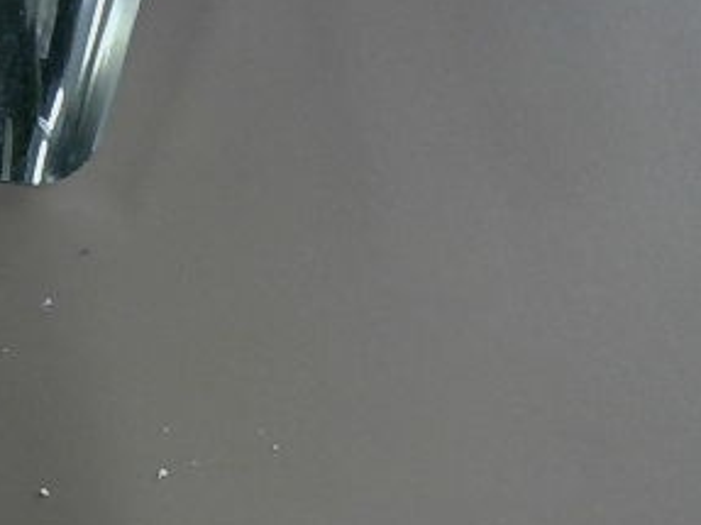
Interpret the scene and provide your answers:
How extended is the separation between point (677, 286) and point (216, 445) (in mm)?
161

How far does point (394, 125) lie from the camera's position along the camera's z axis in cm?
37.2

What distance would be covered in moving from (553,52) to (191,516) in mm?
193

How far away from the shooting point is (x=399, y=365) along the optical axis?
0.37 metres

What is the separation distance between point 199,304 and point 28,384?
2.45 inches

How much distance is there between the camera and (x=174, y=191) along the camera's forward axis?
37.3 cm

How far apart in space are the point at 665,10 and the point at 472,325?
0.393ft

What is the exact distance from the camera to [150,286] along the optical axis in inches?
14.64

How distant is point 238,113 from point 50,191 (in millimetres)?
66

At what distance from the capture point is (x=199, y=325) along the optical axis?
0.37 metres

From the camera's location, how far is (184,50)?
374 mm

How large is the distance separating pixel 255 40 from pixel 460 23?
6.7cm

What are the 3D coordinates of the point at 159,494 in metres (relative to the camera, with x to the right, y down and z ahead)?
(-0.063, 0.077, 0.370)

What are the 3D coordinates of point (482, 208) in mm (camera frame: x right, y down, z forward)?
(43, -17, 372)

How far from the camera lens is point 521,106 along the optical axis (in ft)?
1.22

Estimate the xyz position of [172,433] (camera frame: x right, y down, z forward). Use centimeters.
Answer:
(-5.9, 5.6, 37.0)

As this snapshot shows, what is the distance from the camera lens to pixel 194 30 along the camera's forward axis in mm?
374

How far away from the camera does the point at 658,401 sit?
0.37 meters
